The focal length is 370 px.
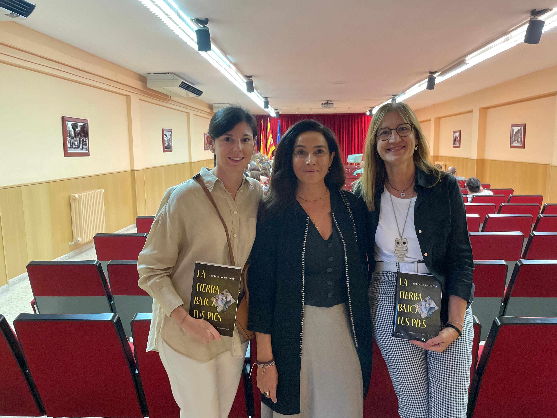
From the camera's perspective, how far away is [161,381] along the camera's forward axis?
1501 mm

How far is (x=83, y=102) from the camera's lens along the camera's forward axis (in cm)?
653

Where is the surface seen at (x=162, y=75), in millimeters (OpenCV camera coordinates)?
(-2616, -3018, 8313)

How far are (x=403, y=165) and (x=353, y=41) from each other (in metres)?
4.95

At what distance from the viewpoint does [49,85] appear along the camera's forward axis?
18.4 ft

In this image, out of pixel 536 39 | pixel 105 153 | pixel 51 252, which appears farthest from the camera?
pixel 105 153

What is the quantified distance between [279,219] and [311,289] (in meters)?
0.28

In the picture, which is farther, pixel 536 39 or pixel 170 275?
pixel 536 39

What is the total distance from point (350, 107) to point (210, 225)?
53.9 ft

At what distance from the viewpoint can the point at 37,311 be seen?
2.56 meters

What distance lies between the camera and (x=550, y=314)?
228 cm

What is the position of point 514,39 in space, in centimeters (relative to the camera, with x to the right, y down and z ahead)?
(350, -250, 537)

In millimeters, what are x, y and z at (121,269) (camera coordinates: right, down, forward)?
(-989, 379, 2314)

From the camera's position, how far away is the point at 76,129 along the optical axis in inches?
247

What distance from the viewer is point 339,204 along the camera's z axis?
1.45 meters

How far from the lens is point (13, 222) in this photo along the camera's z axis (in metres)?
4.88

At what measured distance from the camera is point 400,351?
133cm

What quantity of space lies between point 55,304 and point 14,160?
11.4 ft

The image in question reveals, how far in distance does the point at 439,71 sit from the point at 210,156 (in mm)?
10325

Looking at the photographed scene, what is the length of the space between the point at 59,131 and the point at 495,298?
20.6 feet

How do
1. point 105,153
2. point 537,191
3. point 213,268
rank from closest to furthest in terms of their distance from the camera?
point 213,268
point 105,153
point 537,191

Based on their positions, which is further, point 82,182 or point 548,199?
point 548,199

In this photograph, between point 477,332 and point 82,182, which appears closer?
point 477,332
